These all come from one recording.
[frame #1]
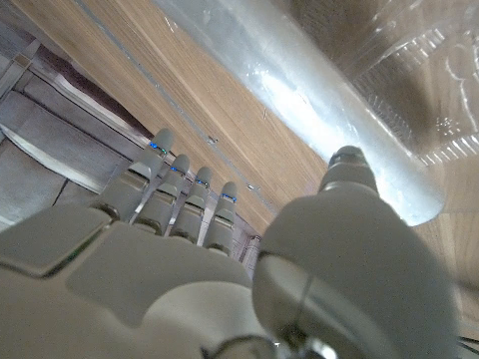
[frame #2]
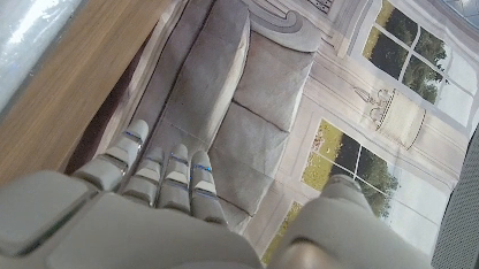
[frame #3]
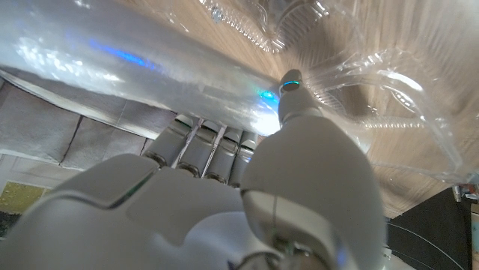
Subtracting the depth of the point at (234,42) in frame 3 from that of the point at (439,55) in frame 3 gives -10 centimetres.
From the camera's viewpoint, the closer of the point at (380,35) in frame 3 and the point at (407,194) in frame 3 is the point at (380,35) in frame 3.
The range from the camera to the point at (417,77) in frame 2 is 72 centimetres.
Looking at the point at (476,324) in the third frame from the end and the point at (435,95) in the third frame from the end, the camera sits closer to the point at (435,95) in the third frame from the end.
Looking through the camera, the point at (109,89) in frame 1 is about 54 centimetres away.
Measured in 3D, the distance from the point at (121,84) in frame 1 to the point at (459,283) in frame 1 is 74 centimetres.
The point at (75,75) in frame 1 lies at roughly 52 centimetres from the camera.
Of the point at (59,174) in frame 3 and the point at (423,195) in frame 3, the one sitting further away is the point at (59,174) in frame 3.
